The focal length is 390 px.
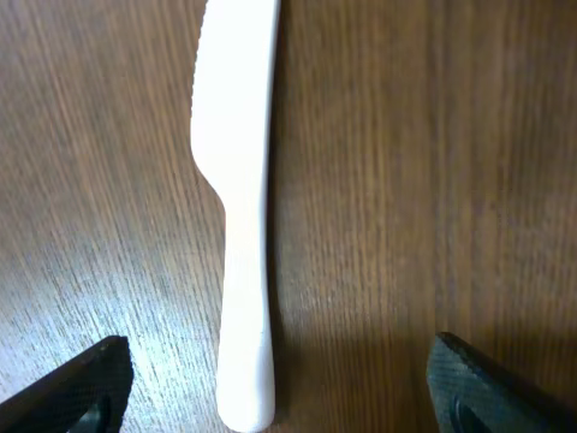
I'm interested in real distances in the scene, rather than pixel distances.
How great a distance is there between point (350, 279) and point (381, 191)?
1.25 inches

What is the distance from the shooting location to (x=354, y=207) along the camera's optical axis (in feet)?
0.400

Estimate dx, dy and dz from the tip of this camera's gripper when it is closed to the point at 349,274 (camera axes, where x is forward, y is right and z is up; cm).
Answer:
(3.5, 2.3, 1.5)

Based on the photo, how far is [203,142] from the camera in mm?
115

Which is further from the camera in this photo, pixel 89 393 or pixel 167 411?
pixel 167 411

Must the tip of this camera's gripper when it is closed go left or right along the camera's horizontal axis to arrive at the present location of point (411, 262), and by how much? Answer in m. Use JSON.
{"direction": "right", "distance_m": 0.042}

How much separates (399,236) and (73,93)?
0.108m

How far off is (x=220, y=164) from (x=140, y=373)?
0.092 meters

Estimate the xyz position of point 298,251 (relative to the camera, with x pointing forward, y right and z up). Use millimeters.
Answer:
(128, 3, -12)

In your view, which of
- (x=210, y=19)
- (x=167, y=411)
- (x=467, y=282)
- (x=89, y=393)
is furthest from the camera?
(x=167, y=411)

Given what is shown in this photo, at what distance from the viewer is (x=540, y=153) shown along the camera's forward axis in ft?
0.371

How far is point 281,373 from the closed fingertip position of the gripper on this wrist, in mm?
57

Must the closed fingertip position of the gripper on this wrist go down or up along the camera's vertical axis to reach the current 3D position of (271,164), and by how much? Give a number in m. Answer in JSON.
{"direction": "up", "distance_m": 0.050}

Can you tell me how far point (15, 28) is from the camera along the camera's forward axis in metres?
0.109

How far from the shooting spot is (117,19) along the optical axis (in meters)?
0.107

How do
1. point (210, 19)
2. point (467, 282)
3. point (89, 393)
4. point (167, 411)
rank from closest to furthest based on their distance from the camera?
1. point (89, 393)
2. point (210, 19)
3. point (467, 282)
4. point (167, 411)

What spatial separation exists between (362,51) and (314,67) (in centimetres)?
1.4

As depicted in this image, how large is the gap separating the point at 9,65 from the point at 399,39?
0.112 metres

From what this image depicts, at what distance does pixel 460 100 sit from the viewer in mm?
109

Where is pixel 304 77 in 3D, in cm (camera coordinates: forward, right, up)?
(10.9, 0.5, 3.9)

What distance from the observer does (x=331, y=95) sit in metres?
0.111

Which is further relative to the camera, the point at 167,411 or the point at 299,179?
the point at 167,411

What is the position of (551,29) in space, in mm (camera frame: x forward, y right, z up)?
(102, 69, 49)

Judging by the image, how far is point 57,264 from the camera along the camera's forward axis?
135 millimetres

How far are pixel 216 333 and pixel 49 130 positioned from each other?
0.285 ft

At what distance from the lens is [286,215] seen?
0.124 m

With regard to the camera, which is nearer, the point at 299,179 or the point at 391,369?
the point at 299,179
